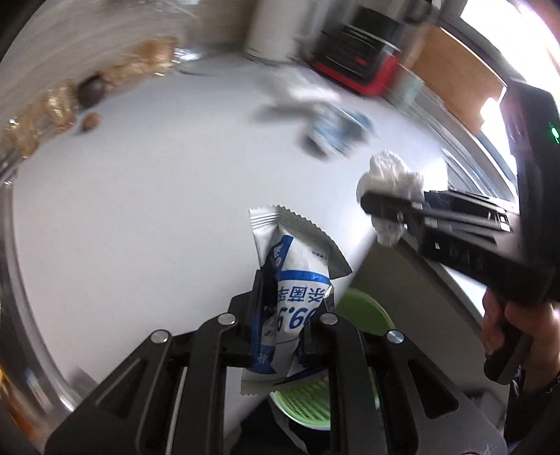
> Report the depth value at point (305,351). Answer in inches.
~2.5 inches.
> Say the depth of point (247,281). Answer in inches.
~7.7 inches.
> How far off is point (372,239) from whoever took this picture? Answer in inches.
~9.9 inches.
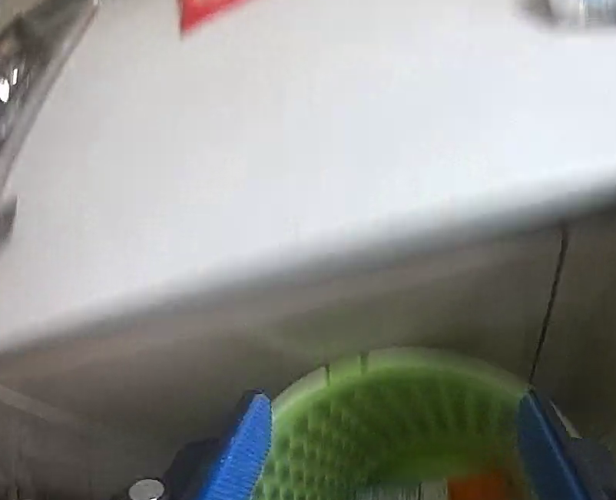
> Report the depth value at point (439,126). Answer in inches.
~8.1 inches.
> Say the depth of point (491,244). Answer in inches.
~8.5 inches.
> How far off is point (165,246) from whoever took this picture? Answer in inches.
~8.9 inches.
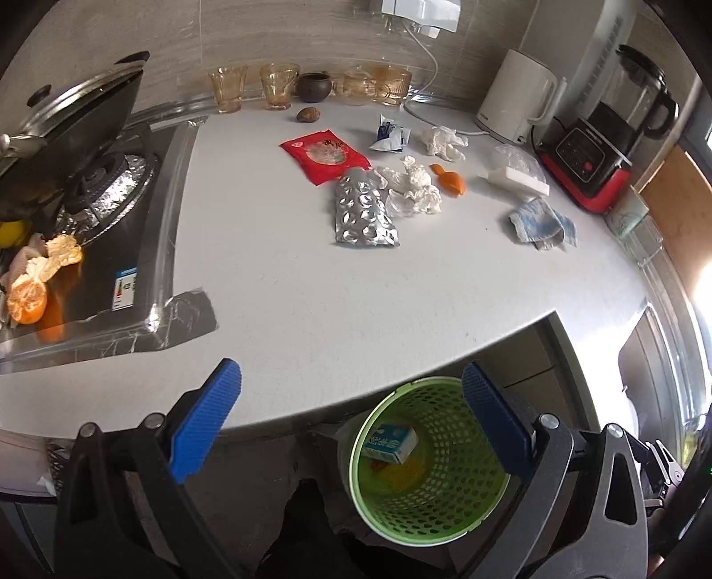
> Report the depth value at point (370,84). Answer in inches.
~18.0 inches.
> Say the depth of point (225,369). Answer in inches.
~3.7 inches.
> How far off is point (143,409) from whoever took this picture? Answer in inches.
~6.4 inches.
